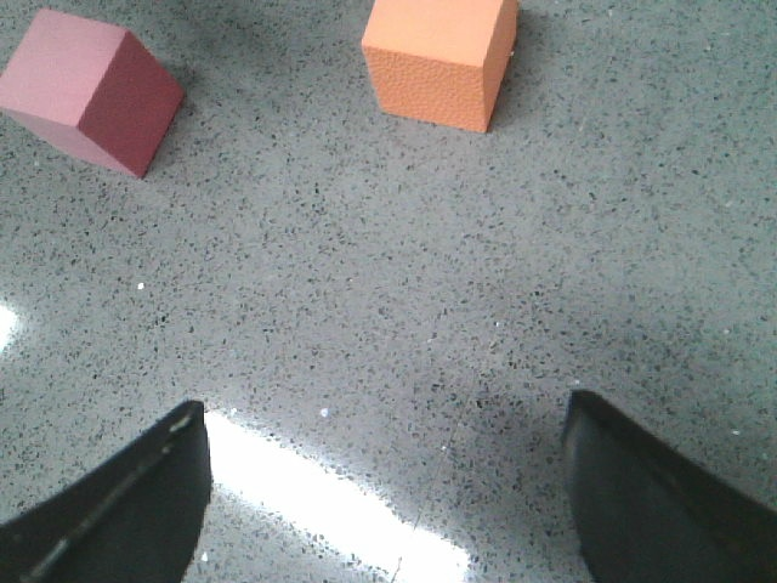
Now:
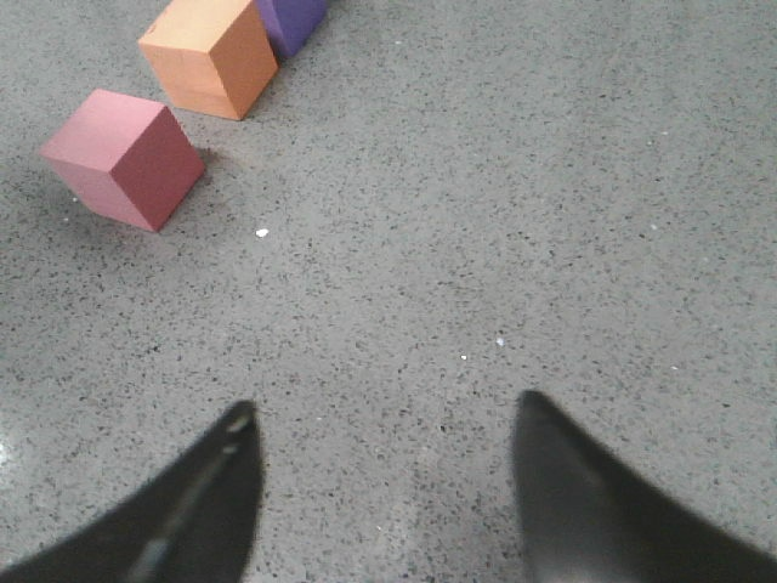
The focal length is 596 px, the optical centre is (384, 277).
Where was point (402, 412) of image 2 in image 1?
[434, 386]
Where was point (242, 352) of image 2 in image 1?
[257, 322]
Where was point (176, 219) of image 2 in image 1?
[161, 161]
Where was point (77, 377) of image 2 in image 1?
[85, 352]
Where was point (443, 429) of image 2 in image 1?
[479, 404]
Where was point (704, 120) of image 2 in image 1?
[776, 14]
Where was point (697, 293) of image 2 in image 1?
[757, 241]
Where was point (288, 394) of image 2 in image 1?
[312, 368]
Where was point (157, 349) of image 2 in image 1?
[165, 319]
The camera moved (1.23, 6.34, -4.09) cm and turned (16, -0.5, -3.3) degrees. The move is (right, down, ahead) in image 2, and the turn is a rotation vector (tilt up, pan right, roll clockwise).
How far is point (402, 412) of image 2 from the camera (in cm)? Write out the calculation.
Match in image 1: (434, 386)
Lens distortion: small
Corrected for the turn = (434, 386) rotated by (-16, 0.5, 3.3) degrees = (432, 576)
Disparity in y = 576 - 412 = 164 px
Pixels from centre = 576 - 277 = 299 px
Depth = (focal length * move down - pixels from centre * move ahead) / disparity = (596 * 6.34 - 299 * (-4.09)) / 164 = (3778.64 - (-1222.91)) / 164 = 5001.55 / 164 = 30.5 cm
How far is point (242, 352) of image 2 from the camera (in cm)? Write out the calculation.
Match in image 1: (257, 322)
Lens distortion: small
Corrected for the turn = (257, 322) rotated by (-16, 0.5, 3.3) degrees = (247, 489)
Disparity in y = 489 - 352 = 137 px
Pixels from centre = 489 - 277 = 212 px
Depth = (focal length * move down - pixels from centre * move ahead) / disparity = (596 * 6.34 - 212 * (-4.09)) / 137 = (3778.64 - (-867.08)) / 137 = 4645.72 / 137 = 33.9 cm
